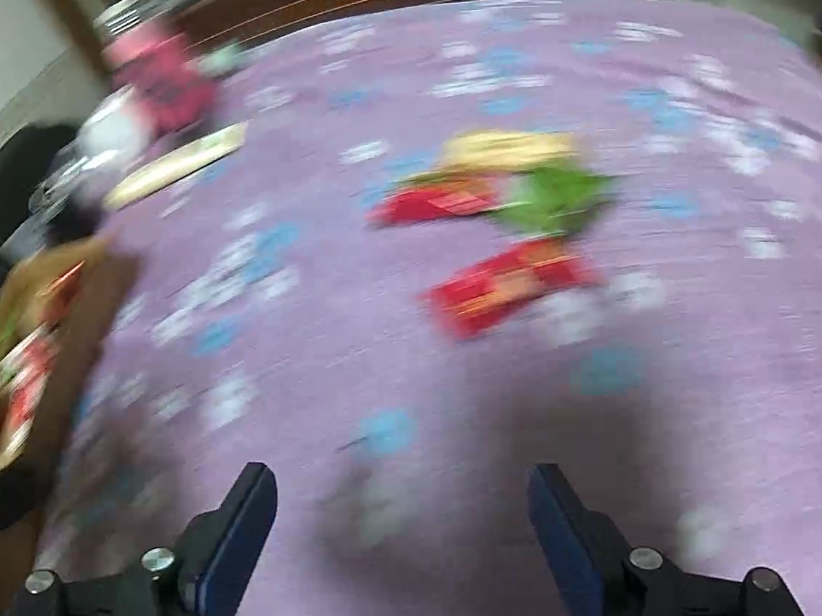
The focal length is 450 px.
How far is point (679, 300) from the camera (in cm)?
16.5
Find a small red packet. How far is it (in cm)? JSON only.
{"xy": [489, 291], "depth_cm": 18.0}
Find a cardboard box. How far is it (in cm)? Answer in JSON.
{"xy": [106, 278], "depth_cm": 26.2}
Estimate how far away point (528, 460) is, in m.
0.15
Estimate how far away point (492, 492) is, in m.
0.15
